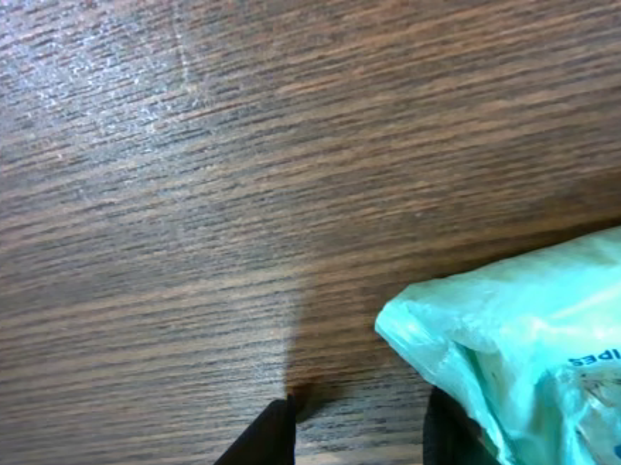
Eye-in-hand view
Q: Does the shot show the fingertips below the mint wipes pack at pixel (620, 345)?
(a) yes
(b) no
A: (a) yes
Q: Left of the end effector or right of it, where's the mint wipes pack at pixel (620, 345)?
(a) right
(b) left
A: (a) right
